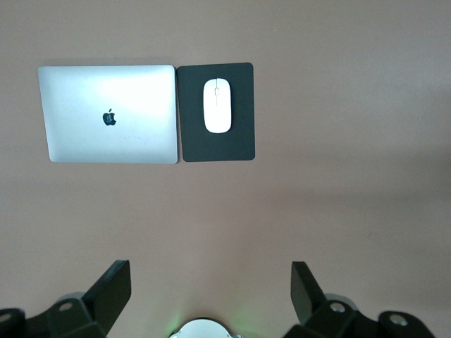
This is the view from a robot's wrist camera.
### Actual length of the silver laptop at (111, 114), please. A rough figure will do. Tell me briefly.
It comes to about 12 inches.

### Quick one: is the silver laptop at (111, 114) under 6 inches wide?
No.

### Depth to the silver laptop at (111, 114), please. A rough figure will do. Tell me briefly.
The depth is 24 inches.

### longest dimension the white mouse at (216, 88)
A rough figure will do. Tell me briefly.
Maybe 4 inches.

